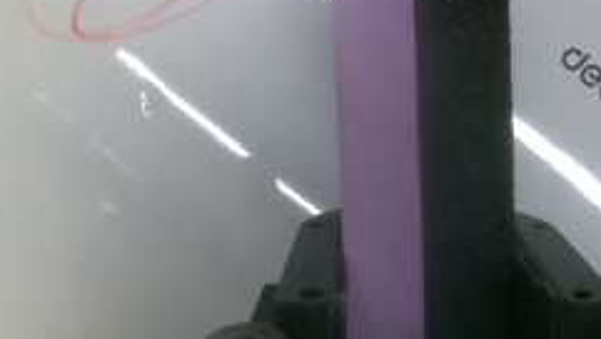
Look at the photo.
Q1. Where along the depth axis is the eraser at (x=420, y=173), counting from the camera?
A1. 81 millimetres.

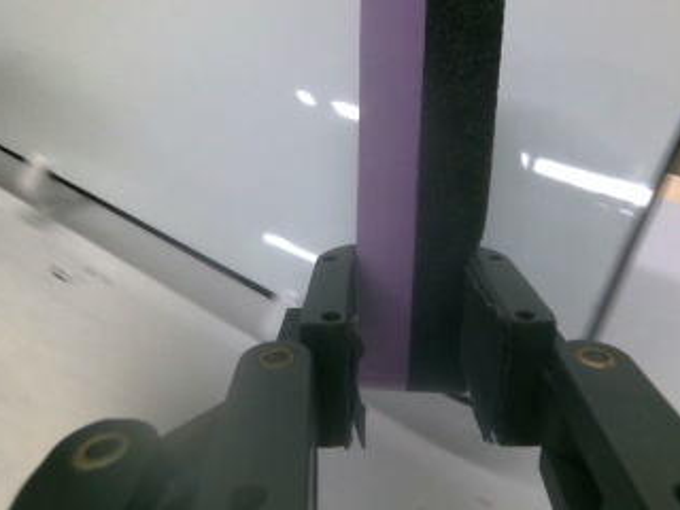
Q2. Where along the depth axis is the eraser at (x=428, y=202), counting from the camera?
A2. 113 millimetres.

